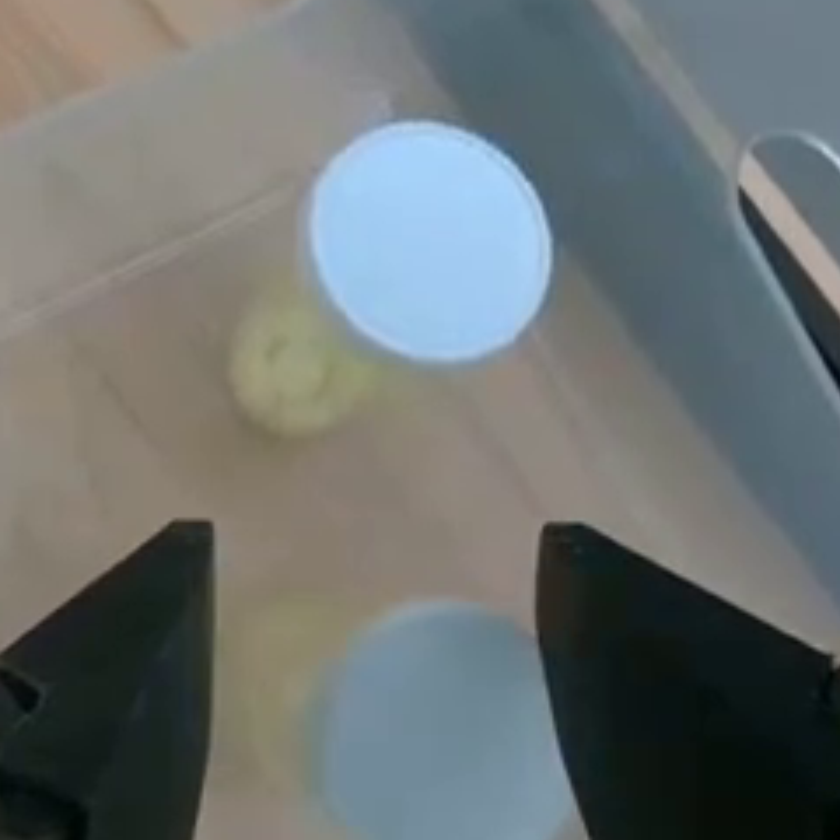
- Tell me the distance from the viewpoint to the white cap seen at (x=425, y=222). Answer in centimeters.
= 11.9
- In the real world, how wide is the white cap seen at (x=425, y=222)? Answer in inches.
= 1.0
